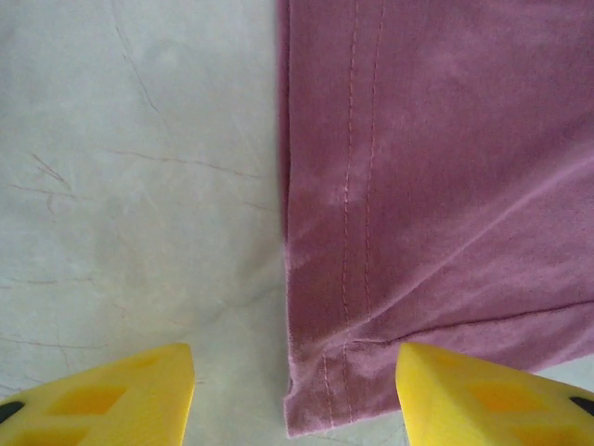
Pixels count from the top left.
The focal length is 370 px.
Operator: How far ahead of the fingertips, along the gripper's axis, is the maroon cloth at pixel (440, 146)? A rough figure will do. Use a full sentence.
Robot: The approach depth from the fingertips to the maroon cloth is about 3 cm.
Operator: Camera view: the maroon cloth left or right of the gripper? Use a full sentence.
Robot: Horizontally, the maroon cloth is offset from the gripper to the right.
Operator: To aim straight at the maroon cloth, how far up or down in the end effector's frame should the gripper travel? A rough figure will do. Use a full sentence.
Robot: On the wrist cam picture, the maroon cloth is away from where the fingers aim, vertically, by 5 cm up.
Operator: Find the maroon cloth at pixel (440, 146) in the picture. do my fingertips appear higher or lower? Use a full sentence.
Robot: In the picture, the fingertips appear lower than the maroon cloth at pixel (440, 146).
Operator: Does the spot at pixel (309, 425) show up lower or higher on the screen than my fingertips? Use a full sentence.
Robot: In the image, the spot at pixel (309, 425) appears lower than the fingertips.
